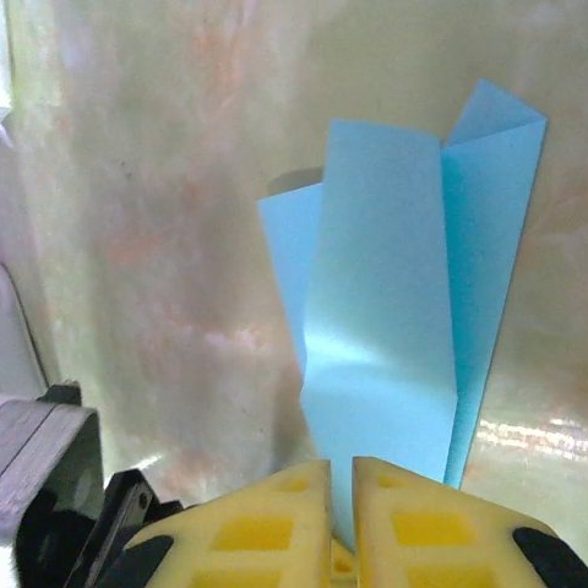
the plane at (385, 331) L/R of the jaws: Right.
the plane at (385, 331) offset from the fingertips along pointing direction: 28 mm.
